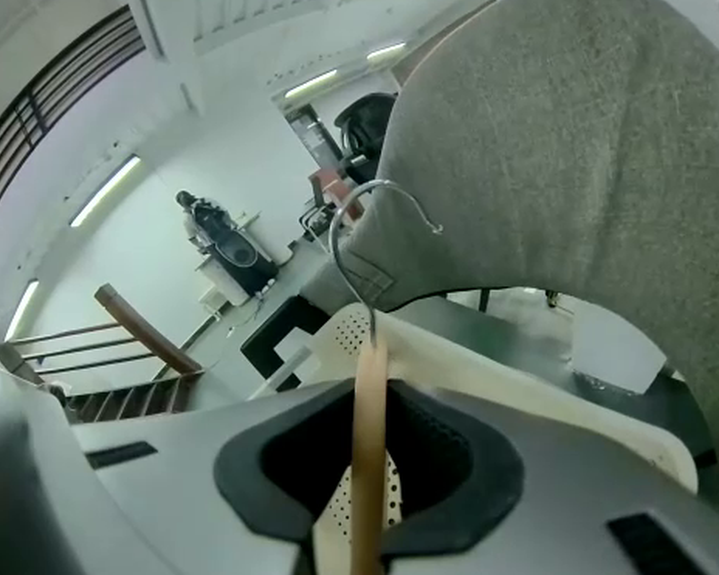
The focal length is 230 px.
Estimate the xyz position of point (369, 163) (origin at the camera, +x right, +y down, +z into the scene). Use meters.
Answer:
(0.029, -0.408, 0.710)

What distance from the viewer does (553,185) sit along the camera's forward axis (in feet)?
0.456

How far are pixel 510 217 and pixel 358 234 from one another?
6.96 inches

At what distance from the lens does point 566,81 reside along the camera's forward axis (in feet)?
0.280

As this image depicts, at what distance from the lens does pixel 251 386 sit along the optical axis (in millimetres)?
1658

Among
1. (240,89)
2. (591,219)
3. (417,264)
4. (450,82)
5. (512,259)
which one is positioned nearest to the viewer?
(591,219)

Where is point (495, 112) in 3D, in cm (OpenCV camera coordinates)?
(11.0, -14.3, 14.4)

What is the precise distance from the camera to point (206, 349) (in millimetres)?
2658

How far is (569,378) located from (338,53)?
588.2 centimetres

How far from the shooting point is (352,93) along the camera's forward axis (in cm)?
520.7

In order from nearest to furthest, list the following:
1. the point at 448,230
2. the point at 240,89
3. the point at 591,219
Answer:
the point at 591,219, the point at 448,230, the point at 240,89

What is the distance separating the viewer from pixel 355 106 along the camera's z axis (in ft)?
1.866

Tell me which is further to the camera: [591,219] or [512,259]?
[512,259]

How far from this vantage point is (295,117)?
5131mm

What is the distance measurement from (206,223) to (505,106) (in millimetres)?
3020

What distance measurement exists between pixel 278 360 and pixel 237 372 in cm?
191.7

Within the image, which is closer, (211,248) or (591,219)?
(591,219)

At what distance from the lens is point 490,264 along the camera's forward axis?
236 mm

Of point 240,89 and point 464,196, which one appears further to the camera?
point 240,89

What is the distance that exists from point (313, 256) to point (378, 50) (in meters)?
5.126

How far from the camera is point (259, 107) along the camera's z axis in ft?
9.457

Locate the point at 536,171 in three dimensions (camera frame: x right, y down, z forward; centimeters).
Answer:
(14.2, -9.2, 14.5)

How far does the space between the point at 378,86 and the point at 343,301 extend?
300.08 inches
